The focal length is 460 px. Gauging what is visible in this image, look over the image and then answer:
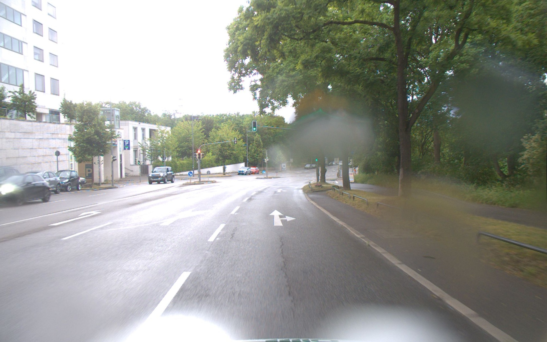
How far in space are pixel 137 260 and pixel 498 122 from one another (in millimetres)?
21955

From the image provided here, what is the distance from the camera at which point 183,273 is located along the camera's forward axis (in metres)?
6.85

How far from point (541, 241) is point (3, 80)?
51.1 metres

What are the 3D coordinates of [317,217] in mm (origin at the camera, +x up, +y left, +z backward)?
(-1565, -1329, -15429)

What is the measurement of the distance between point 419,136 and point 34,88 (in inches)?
1678

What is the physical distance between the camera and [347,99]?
2575 centimetres

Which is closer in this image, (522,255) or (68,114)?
(522,255)

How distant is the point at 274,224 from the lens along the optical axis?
13.4 m

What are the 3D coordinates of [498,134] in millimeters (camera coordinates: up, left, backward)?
(1746, -11783, -24628)

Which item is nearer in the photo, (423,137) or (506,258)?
(506,258)

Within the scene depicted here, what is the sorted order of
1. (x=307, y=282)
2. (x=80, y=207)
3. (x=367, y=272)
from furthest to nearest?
(x=80, y=207) > (x=367, y=272) > (x=307, y=282)

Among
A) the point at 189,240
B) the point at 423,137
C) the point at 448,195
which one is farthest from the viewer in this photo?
the point at 423,137

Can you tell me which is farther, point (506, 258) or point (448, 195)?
point (448, 195)

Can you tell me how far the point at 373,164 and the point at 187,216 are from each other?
26663 millimetres

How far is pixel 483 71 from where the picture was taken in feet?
74.3

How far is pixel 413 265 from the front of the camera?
7.32 metres

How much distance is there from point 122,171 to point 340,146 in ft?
163

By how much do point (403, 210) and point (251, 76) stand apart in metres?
19.0

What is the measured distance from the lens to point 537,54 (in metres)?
19.8

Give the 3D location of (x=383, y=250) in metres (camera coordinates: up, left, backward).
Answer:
(-1.46, -1.96, -8.55)

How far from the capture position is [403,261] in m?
7.80

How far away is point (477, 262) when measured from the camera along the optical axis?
7.46 meters

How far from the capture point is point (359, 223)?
13.0 metres
